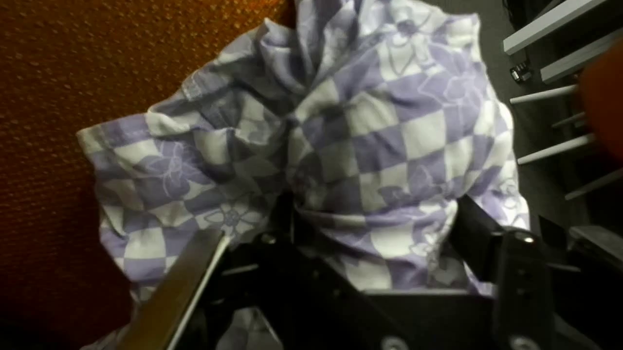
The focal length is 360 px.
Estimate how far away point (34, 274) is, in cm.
23.9
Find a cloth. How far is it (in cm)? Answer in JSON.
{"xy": [342, 111], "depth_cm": 11.8}
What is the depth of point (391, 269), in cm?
12.3
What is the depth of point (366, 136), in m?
0.116
